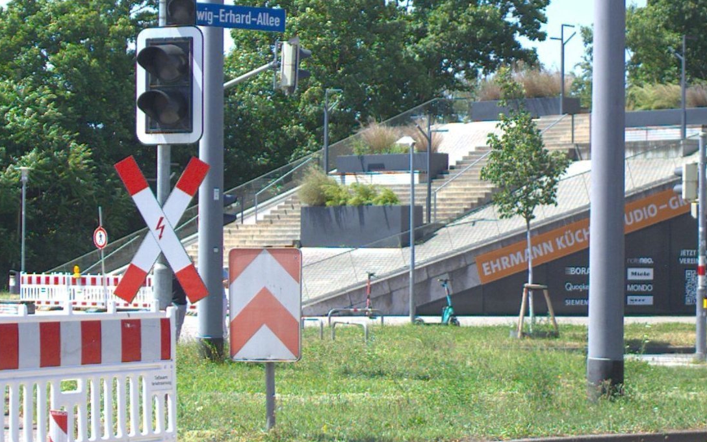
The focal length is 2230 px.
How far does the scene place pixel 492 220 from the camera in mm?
66129

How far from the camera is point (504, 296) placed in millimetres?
61792

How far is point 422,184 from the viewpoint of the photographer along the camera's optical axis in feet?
237

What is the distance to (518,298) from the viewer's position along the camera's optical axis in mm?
61857

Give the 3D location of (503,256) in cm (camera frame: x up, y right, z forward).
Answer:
(-98, 422, 6277)

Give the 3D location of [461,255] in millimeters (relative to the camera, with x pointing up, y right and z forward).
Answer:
(-998, 3077, 63843)

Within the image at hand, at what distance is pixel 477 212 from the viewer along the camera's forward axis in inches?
2640

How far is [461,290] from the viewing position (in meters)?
61.2

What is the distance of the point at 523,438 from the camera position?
1582 centimetres

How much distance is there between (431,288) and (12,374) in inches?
1945

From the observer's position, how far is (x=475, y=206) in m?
64.7

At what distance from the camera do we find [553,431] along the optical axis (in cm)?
1617

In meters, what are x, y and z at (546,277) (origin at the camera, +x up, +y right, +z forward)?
(-1.54, 5.35, 62.09)
